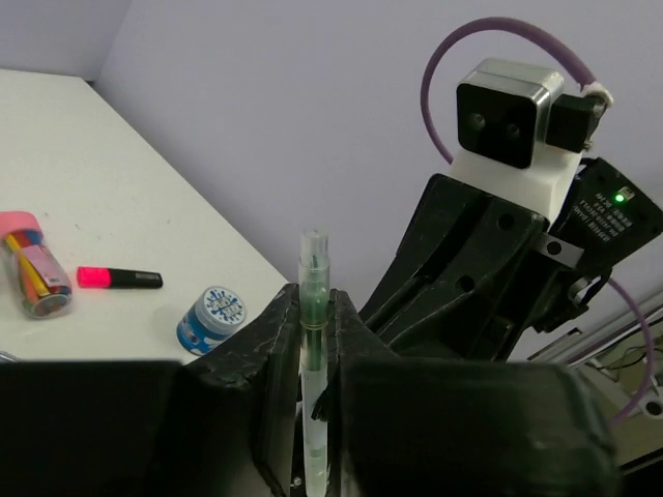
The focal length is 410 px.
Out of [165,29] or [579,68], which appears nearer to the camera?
[579,68]

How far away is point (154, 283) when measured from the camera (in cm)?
54.4

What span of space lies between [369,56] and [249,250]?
1.289 feet

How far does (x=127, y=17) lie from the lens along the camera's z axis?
2.492 feet

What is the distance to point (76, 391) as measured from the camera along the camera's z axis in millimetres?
33

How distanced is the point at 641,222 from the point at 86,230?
0.60 m

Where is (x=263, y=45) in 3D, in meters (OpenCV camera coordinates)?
(-0.117, -0.358, 0.698)

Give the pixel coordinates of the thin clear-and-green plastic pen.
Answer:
(314,271)

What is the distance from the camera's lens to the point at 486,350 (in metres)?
0.19

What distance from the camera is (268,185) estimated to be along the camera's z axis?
0.77 metres

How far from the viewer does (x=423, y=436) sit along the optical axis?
31 millimetres

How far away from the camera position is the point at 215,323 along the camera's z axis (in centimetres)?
49.2

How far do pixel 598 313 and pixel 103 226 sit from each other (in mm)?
781

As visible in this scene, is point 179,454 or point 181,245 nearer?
point 179,454

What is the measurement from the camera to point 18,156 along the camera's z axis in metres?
0.55

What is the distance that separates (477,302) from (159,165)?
0.71 meters

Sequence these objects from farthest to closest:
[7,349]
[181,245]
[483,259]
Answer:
[181,245] > [7,349] > [483,259]

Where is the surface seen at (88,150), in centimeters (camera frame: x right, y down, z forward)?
(-39.4, -16.5, 65.4)
